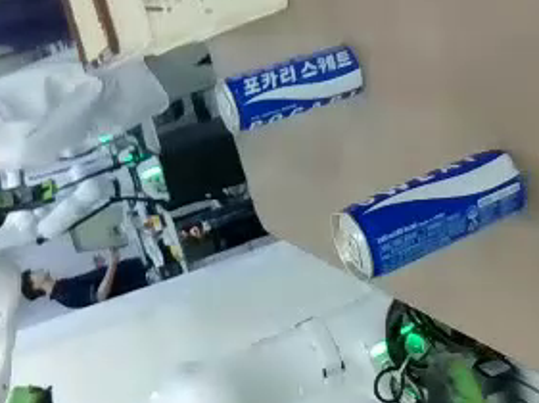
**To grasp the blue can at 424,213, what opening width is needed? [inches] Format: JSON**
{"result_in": 2.0}

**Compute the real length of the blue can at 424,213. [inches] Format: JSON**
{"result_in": 5.6}

